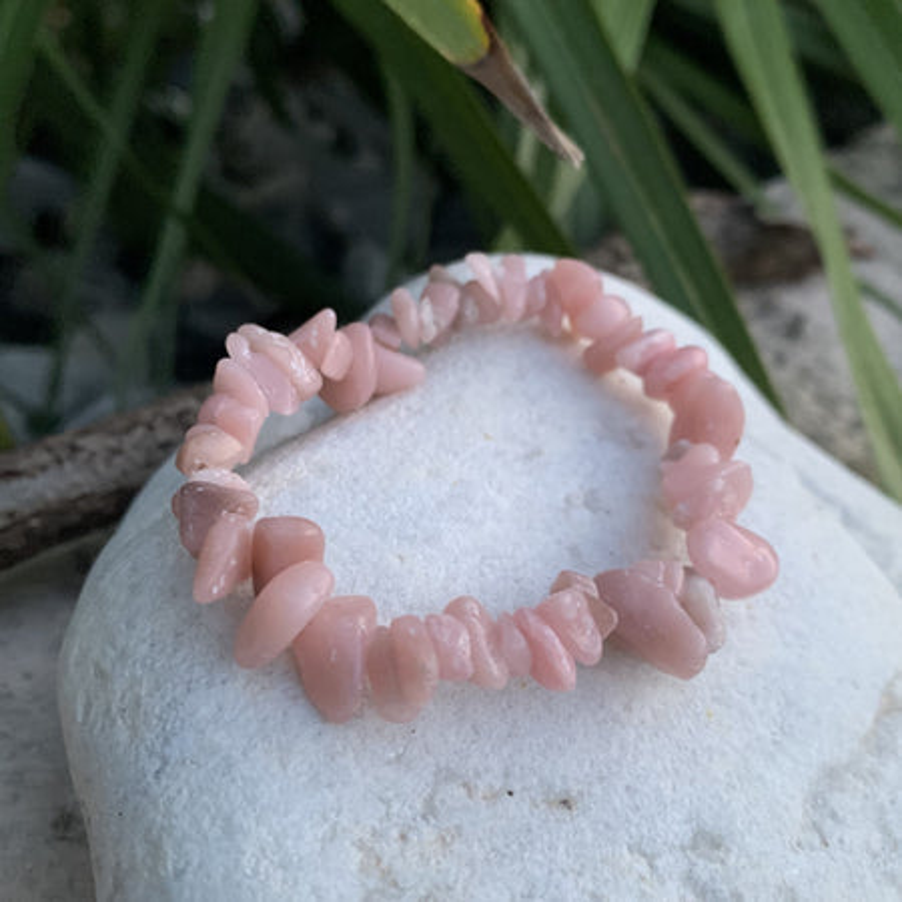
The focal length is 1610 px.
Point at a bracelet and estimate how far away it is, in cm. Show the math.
Pixel: (462, 634)
Opposite edges: (173, 508), (744, 502)
Size in pixels = √((744 − 173)² + (508 − 502)²) = 571 px
Real size ≈ 6.4 cm
Depth = focal length × real size / size in pixels = 1610 × 6.4 / 571 = 18.0 cm
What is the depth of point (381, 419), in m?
0.204
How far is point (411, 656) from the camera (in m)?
0.171
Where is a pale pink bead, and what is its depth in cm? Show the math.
Pixel: (335, 656)
Opposite edges: (325, 718), (345, 596)
Size in pixels = √((345 − 325)² + (718 − 596)²) = 124 px
Real size ≈ 1.3 cm
Depth = focal length × real size / size in pixels = 1610 × 1.3 / 124 = 16.9 cm
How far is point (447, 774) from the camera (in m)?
0.172
